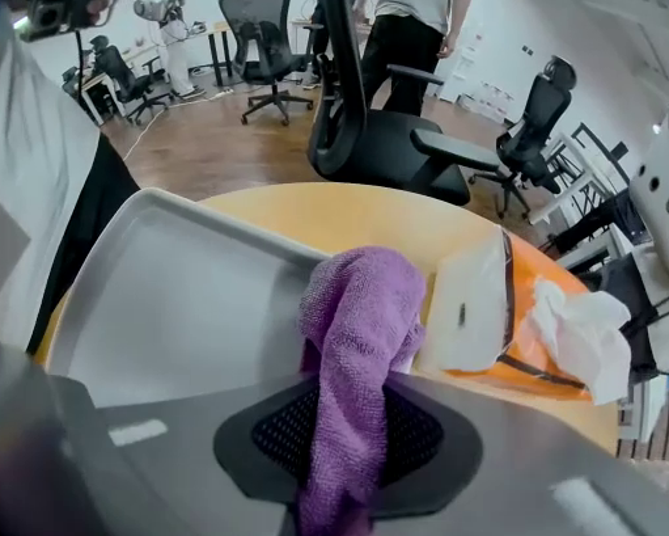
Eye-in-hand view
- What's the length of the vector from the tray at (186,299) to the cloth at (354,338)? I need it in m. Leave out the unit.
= 0.125
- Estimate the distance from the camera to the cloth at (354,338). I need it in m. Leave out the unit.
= 0.089
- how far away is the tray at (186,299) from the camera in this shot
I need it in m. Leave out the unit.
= 0.127
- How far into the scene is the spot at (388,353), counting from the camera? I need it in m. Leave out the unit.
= 0.090
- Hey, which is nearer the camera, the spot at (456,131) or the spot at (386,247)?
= spot at (386,247)
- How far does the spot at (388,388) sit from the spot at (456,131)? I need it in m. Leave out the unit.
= 2.546
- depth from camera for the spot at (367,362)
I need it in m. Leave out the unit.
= 0.084
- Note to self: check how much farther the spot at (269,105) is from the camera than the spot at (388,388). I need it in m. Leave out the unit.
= 1.448
